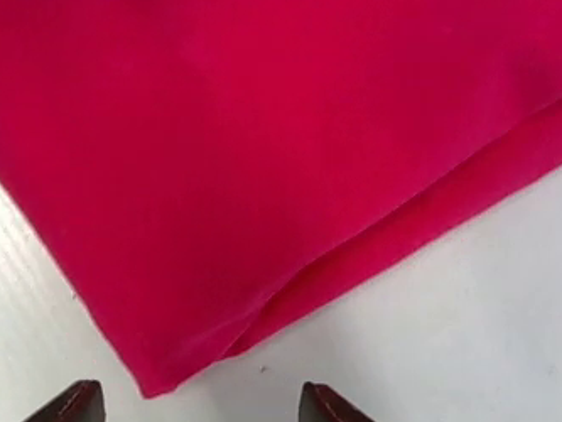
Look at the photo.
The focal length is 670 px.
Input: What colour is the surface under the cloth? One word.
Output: White
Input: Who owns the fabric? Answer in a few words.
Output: Can't tell from the photo.
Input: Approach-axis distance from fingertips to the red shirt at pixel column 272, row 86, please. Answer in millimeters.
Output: 82 mm.
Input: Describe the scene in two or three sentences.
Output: A folded piece of bright pinkish-red fabric lies on a plain, pale surface, with one corner pointing towards the bottom left. Its layers are slightly offset along the lower edge. Two dark gripper tips show at the bottom of the photo.
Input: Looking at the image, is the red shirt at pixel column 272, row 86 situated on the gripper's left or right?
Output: Right.
